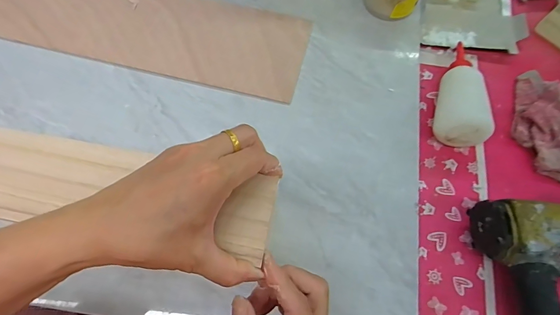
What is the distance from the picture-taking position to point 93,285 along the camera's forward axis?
0.373 m

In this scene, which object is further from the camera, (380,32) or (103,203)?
(380,32)

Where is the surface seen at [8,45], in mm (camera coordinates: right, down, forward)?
(-384, -158, 485)

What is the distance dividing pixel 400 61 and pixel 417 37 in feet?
0.175

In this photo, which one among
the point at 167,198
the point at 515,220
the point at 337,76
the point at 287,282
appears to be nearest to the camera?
the point at 167,198

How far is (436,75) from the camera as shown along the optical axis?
48.6 cm

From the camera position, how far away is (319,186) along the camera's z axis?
0.416 m

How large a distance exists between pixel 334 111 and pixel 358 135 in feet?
0.149

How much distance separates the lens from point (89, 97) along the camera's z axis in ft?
1.496

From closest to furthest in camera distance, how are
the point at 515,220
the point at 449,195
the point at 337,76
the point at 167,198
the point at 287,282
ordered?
1. the point at 167,198
2. the point at 287,282
3. the point at 515,220
4. the point at 449,195
5. the point at 337,76

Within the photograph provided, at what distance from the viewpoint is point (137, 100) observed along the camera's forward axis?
457 millimetres

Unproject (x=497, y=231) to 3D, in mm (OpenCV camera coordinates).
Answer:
(223, 75, 351)

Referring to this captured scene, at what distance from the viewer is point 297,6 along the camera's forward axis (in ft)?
1.673

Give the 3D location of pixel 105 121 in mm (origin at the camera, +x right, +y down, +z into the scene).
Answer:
(-228, -47, 447)

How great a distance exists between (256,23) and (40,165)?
0.335 meters

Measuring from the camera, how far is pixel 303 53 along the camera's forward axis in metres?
0.478

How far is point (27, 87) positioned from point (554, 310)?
66.6 cm

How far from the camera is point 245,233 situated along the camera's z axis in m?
0.266

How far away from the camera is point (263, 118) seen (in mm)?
441

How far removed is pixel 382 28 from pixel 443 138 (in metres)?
0.184

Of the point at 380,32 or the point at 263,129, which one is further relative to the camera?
the point at 380,32

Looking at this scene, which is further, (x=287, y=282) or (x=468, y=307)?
(x=468, y=307)

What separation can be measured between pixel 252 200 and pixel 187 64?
276mm
